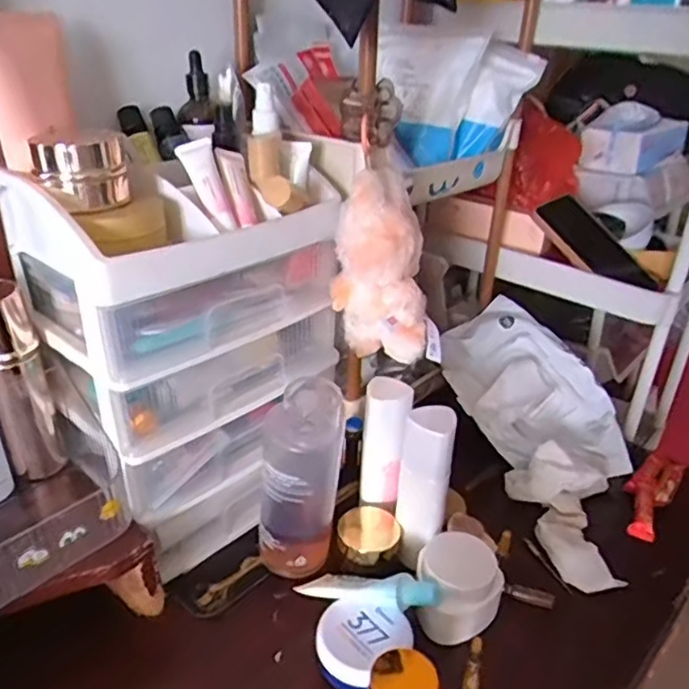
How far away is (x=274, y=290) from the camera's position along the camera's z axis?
20.79 inches

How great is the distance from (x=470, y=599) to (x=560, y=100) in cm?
78.1

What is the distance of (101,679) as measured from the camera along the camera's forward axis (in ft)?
1.534

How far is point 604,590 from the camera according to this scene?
21.46 inches

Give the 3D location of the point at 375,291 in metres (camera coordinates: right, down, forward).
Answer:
(0.026, -0.045, 0.536)

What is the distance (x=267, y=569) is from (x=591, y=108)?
2.654 feet

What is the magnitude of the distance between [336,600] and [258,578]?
86 mm

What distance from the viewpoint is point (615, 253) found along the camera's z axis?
76.8 centimetres

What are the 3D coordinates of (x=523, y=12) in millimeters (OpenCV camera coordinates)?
(184, -342, 653)

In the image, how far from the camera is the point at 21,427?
1.700 ft

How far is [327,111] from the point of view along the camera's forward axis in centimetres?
59.2

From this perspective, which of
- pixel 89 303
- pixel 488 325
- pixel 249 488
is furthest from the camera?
pixel 488 325

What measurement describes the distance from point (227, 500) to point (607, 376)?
0.682 meters

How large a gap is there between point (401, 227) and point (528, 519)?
0.351 m

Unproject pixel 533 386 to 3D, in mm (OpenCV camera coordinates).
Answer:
(208, 46, 697)

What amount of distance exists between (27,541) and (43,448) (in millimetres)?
117

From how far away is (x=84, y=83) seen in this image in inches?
20.95

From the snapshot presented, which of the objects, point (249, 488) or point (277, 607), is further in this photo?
point (249, 488)

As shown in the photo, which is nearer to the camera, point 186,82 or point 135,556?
point 135,556

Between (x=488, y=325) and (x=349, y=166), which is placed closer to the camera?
(x=349, y=166)

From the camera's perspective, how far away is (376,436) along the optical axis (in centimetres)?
55.7

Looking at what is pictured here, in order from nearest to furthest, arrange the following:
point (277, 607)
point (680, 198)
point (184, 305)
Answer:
point (184, 305) → point (277, 607) → point (680, 198)

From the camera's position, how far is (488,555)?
1.693ft
